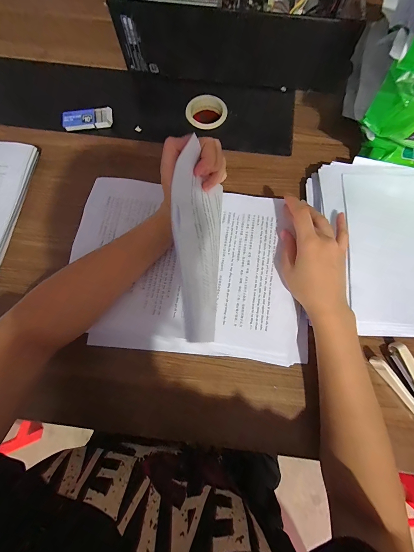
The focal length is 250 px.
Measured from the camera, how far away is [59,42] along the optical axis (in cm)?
55.8

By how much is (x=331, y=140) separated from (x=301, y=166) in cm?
7.4

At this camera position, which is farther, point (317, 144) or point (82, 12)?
point (82, 12)

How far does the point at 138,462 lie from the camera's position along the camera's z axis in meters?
0.27

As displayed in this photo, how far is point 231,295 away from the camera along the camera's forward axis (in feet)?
1.04

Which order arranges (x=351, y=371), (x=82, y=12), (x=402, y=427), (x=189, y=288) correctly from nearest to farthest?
(x=189, y=288), (x=351, y=371), (x=402, y=427), (x=82, y=12)

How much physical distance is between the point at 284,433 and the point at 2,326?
34.1cm

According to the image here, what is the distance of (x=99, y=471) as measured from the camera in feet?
0.81

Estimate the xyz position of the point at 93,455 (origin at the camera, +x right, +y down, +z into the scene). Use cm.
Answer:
(-12.3, 19.4, 27.0)

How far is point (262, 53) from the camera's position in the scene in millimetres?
393

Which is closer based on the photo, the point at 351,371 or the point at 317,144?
the point at 351,371

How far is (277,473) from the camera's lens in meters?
0.46

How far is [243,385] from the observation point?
0.32m

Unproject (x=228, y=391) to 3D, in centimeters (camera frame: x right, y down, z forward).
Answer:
(2.9, 15.0, 32.0)

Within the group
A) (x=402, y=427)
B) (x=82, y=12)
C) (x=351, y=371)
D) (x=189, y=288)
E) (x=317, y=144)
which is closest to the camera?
(x=189, y=288)

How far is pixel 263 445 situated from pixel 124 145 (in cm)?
48.6

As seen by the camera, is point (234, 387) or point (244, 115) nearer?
point (234, 387)

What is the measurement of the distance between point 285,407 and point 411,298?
0.713 ft

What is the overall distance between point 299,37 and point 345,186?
0.25 m

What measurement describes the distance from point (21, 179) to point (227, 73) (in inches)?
14.63

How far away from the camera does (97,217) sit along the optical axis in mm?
346

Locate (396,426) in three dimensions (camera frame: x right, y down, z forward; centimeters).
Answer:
(23.9, 18.9, 30.6)

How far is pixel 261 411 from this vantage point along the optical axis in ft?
1.02
